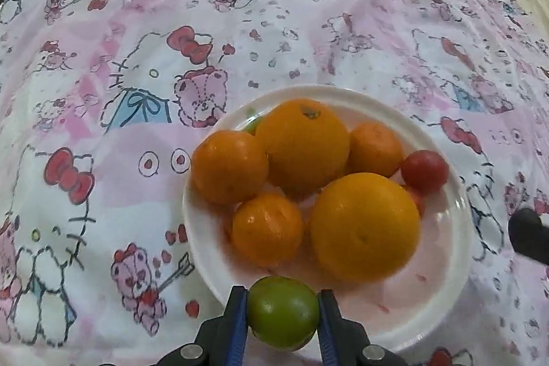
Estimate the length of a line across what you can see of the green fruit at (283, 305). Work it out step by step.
Real size: about 2.9 cm
Endpoints: (283, 276), (283, 350)
Size in pixels = 350 - 276 = 74 px
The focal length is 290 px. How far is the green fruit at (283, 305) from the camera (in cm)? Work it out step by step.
Depth = focal length * real size / size in pixels = 290 * 2.9 / 74 = 11.4 cm
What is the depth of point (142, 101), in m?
0.188
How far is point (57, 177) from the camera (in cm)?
15.0
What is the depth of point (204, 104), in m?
0.202
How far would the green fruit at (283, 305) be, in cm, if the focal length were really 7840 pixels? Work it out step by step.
Depth = focal length * real size / size in pixels = 7840 * 2.9 / 74 = 307.2 cm
